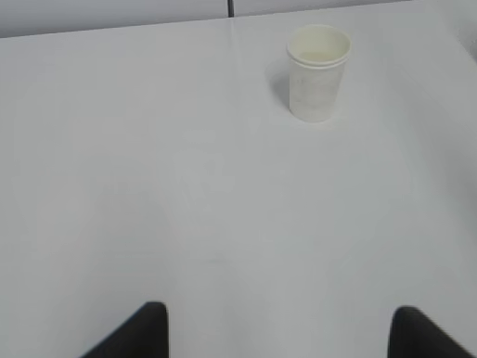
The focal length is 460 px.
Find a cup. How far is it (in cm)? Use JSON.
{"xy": [318, 48], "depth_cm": 52.2}
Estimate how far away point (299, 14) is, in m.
0.685
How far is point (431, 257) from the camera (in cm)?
40.3
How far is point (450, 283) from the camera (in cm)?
38.6
